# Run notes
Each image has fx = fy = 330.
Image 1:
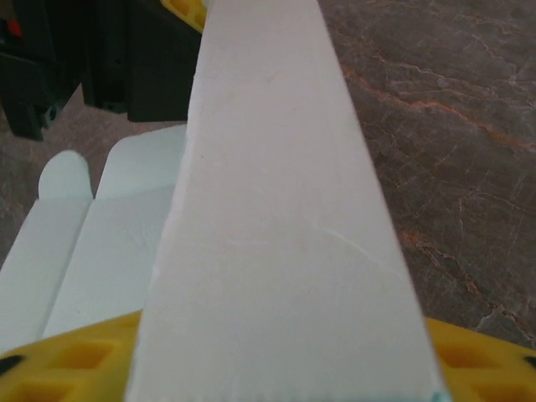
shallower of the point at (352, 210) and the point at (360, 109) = The point at (352, 210).
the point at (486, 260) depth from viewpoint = 8 inches.
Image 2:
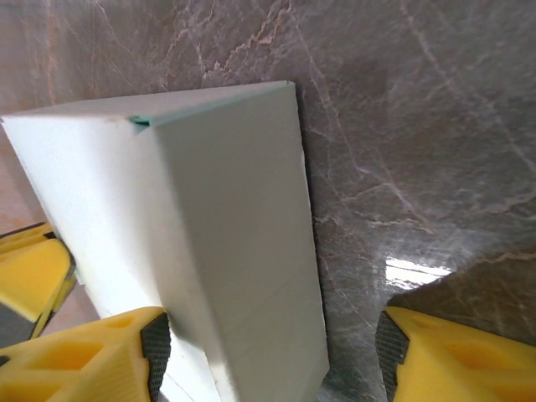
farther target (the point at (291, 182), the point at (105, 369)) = The point at (291, 182).
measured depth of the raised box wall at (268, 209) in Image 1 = 2 inches.
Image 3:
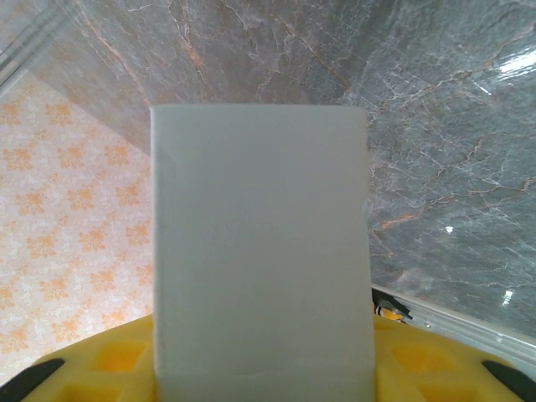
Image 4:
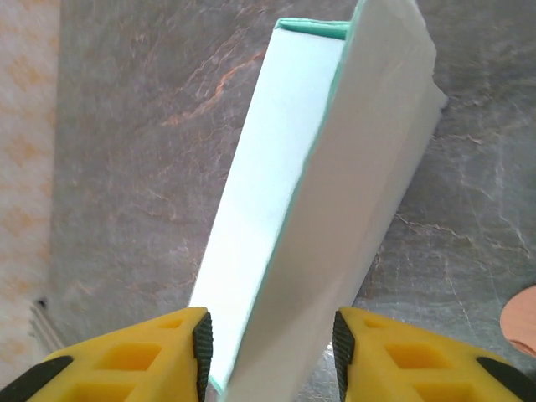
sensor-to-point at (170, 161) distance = 14 inches.
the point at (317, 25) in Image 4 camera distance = 4 inches.
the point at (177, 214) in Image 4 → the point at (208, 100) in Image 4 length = 5 inches.
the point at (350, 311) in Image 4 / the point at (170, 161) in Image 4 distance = 12 inches.
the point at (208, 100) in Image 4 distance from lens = 12 inches.
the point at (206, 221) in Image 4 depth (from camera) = 12 inches.
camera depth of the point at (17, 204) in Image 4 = 25 inches.
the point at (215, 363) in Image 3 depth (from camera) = 2 inches.
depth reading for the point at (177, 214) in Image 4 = 13 inches.
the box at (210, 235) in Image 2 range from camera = 3 inches.
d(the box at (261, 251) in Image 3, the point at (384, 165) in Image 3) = 5 inches.
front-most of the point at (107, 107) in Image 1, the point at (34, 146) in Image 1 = The point at (107, 107) in Image 1.
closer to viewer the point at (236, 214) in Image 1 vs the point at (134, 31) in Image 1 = The point at (236, 214) in Image 1.
